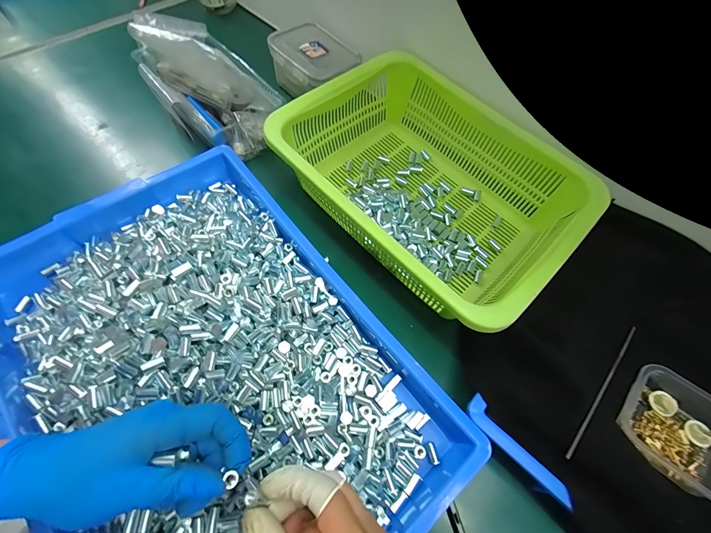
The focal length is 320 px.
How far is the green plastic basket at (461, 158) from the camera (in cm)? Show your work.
Endpoints: (296, 98), (539, 295)
True size: about 37.1 cm
Size in pixels = sqrt((539 - 296)^2 + (295 - 98)^2) = 313 px
Depth = focal length * true size / size in pixels = 320 * 37.1 / 313 = 37.9 cm
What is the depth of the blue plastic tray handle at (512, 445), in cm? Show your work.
Endpoints: (470, 401), (572, 510)
True size: about 12.3 cm
Size in pixels = sqrt((572 - 470)^2 + (510 - 401)^2) = 149 px
Depth = focal length * true size / size in pixels = 320 * 12.3 / 149 = 26.4 cm
